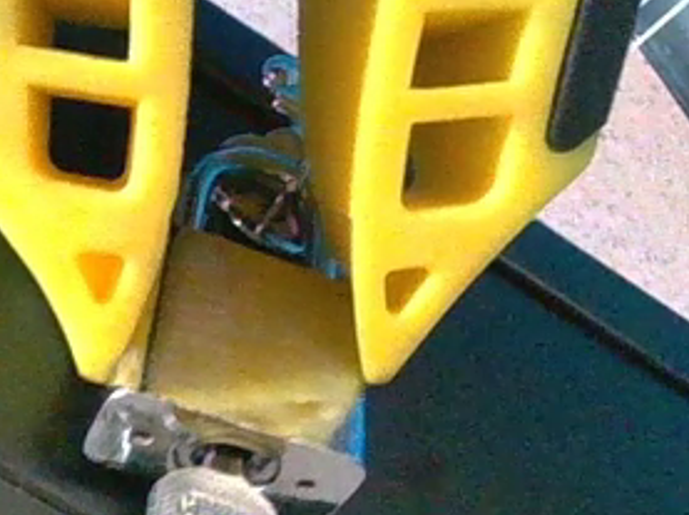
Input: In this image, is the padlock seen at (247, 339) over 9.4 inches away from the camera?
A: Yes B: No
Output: B: No
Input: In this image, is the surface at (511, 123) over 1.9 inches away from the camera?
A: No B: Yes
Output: B: Yes
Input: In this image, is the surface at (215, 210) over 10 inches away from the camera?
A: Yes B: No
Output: B: No
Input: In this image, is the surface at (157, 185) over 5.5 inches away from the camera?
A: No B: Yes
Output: A: No
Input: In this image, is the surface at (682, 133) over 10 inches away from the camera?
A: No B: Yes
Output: B: Yes
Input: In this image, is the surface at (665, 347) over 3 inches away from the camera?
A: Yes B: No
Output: A: Yes
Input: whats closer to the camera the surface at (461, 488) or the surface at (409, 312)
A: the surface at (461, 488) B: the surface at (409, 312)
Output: B: the surface at (409, 312)
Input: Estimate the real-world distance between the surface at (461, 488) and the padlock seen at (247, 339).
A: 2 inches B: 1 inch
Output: A: 2 inches
